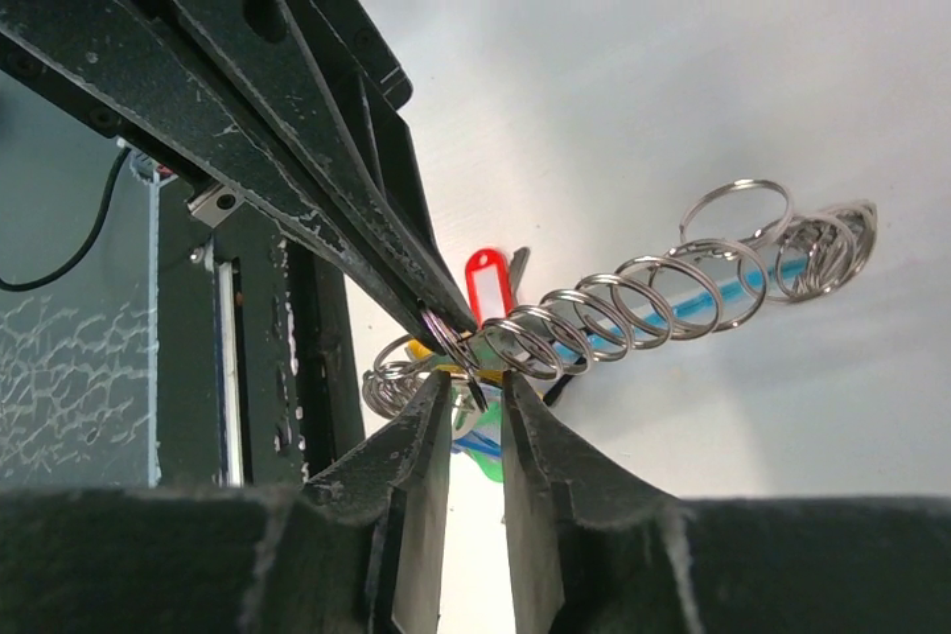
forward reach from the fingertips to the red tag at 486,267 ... 126 millimeters
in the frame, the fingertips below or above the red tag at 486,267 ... below
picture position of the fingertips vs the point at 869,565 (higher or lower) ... higher
